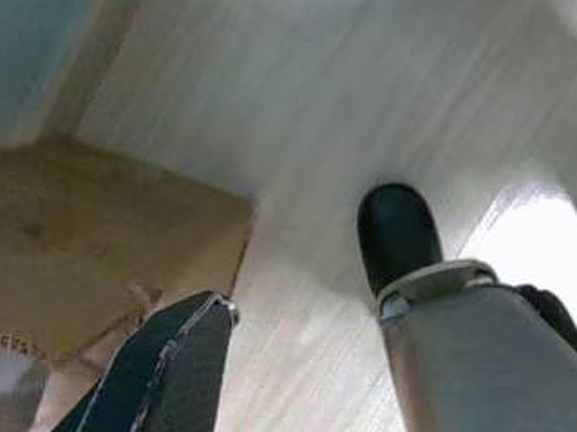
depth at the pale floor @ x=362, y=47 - 639 mm
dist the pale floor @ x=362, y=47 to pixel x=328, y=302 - 228 mm
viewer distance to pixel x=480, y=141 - 627 mm
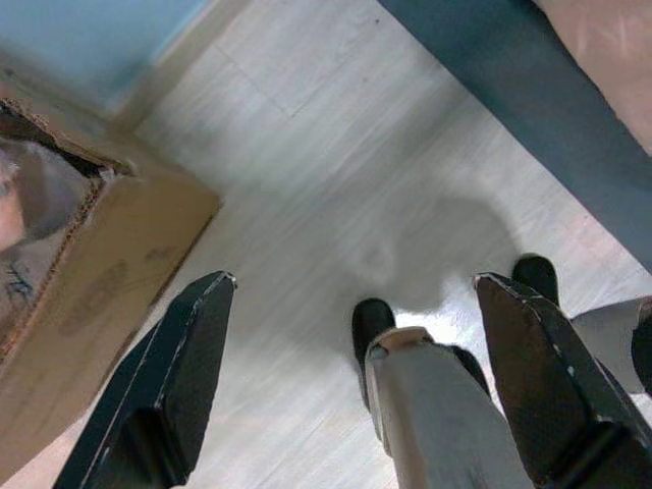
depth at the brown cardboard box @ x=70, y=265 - 305 mm
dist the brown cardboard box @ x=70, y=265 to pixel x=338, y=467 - 538 mm
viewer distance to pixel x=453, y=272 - 678 mm
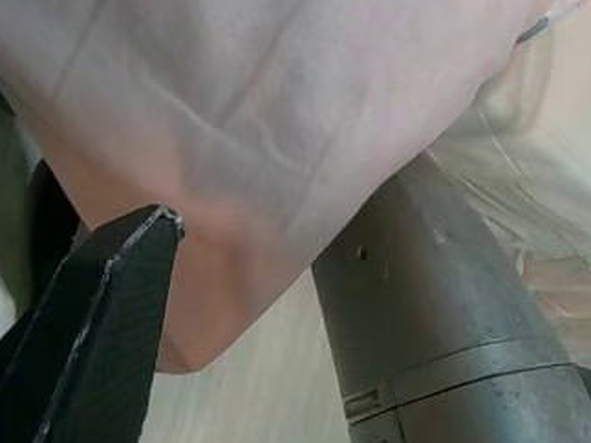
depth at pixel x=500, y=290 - 267 mm
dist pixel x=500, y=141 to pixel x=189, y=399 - 471 mm
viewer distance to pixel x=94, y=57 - 175 mm
